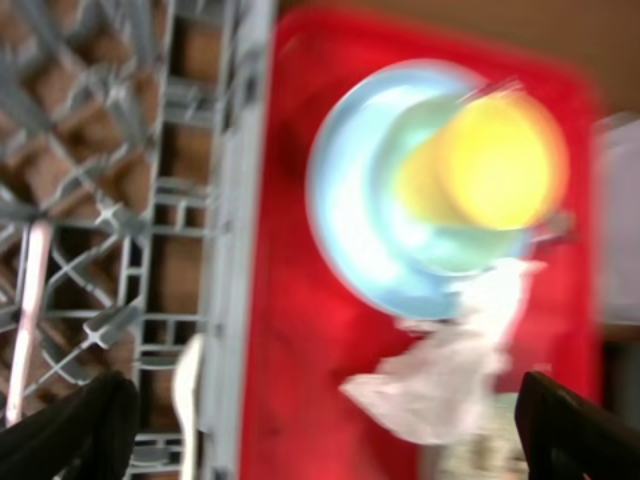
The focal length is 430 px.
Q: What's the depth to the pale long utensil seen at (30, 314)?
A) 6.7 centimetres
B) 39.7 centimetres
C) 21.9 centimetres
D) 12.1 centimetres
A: C
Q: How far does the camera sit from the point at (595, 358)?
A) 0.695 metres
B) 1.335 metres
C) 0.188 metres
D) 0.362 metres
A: D
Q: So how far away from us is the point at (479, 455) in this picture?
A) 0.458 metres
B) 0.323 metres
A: B
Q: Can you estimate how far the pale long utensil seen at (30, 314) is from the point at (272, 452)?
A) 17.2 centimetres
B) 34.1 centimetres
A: A
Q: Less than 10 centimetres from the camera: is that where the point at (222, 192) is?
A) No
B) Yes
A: A
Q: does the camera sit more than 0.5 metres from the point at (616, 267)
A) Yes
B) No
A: B
